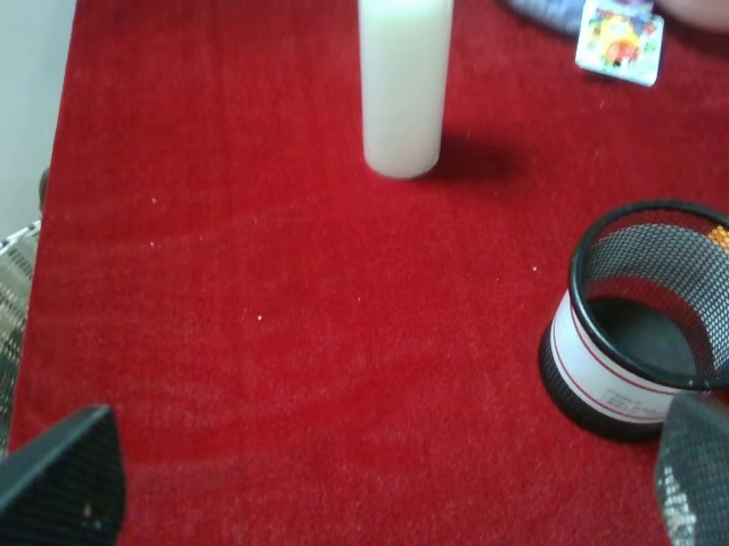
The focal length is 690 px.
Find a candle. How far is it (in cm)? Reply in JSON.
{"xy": [403, 33], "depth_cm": 33.8}
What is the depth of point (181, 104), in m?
0.47
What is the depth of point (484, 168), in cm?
44.1
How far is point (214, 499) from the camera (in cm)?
34.8
